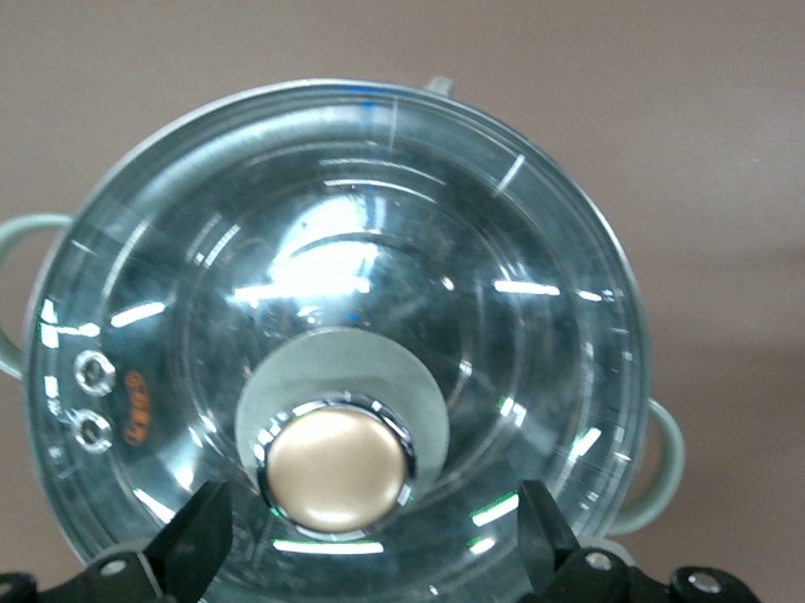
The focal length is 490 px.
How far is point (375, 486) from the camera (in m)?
0.13
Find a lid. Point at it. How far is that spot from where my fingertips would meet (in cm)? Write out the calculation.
Where the fingertips would meet: at (375, 490), depth ≈ 16.4 cm
Lid: at (356, 339), depth ≈ 15.0 cm
Forward = object depth − fingertip depth = 15.0 − 16.4 = -1.4 cm
Right of the fingertips ≈ -0.5 cm
Down from the fingertips ≈ -5.2 cm
Straight-line distance = √(forward² + right² + down²) = √((-1.4)² + (-0.5)² + (-5.2)²) = 5.4 cm
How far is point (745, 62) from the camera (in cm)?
32.0
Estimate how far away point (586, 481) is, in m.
0.22
